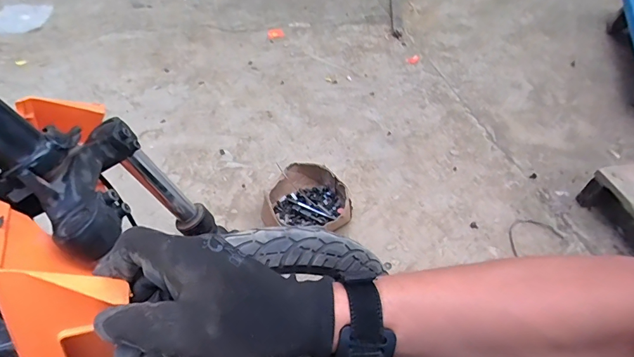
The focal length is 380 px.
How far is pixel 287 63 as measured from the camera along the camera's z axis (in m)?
1.357

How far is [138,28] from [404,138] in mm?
1133

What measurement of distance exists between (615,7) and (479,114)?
115.4 cm

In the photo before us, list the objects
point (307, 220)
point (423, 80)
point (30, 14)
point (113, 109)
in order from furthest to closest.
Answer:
point (30, 14), point (423, 80), point (113, 109), point (307, 220)

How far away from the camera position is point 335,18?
5.347ft

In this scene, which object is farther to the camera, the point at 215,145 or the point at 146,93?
the point at 146,93

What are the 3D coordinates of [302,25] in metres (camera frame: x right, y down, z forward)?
(-0.060, -0.619, 1.527)

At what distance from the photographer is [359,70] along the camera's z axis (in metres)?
1.356

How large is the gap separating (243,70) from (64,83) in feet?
1.874

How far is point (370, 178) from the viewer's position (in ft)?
3.367

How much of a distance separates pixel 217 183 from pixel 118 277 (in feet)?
2.453

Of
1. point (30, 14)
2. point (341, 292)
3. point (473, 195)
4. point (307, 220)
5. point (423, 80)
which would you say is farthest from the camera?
point (30, 14)

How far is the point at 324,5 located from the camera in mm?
1676

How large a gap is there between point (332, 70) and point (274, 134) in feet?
1.255

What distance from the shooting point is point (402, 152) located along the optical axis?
110.2cm

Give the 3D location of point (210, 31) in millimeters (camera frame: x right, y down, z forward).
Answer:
(-415, -570, 1463)

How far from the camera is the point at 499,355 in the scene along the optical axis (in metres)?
0.238

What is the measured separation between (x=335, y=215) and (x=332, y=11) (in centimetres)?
110.8

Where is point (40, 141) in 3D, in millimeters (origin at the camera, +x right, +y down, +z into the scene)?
(-227, -30, 310)

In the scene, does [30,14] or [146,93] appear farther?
[30,14]

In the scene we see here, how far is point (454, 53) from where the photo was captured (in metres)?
1.476

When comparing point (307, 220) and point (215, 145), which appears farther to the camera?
point (215, 145)

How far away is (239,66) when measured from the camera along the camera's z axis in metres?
1.322
